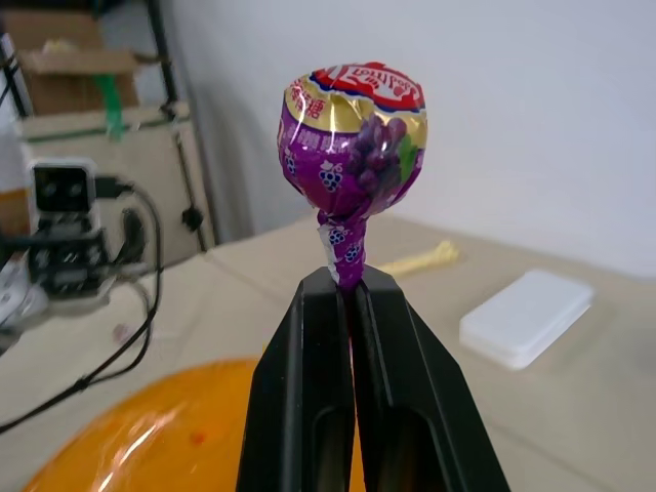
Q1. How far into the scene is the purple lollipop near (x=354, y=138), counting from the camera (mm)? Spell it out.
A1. Sixty-nine millimetres.

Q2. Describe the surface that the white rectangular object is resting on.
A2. A beige tabletop or covering

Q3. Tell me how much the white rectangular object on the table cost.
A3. Can't tell from the photo.

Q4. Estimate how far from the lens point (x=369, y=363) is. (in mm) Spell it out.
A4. Sixty-five millimetres.

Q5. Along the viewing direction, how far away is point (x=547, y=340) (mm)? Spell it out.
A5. Four hundred four millimetres.

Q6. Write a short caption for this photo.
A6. A gripper holding a wrapped lollipop

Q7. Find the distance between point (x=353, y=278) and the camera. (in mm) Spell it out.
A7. Eighty-one millimetres.

